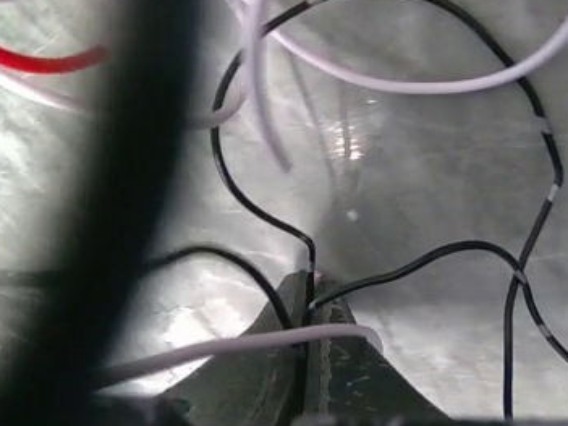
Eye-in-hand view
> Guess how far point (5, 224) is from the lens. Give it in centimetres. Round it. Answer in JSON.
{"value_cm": 19}
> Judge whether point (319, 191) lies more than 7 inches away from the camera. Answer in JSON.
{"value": false}
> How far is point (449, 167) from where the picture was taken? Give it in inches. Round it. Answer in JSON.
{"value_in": 5}
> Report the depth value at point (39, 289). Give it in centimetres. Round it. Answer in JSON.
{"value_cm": 20}
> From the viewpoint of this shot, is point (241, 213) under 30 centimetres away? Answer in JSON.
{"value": true}
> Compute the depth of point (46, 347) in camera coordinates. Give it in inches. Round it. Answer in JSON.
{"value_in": 9}
